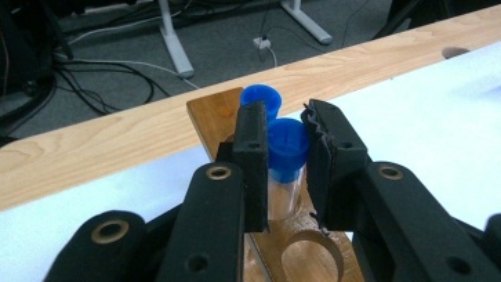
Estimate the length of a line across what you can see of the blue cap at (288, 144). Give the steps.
Physical size ≈ 2.0 cm
Endpoints: (288, 119), (288, 181)
Apparent size = 181 - 119 = 62 px
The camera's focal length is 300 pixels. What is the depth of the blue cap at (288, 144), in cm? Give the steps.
Distance = focal length * physical size / apparent size = 300 * 2.0 / 62 = 9.7 cm
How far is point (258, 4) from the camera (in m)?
1.861
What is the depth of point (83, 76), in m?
1.320
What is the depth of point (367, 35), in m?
1.601
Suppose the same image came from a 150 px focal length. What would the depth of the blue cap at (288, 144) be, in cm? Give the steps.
Distance = focal length * physical size / apparent size = 150 * 2.0 / 62 = 4.8 cm
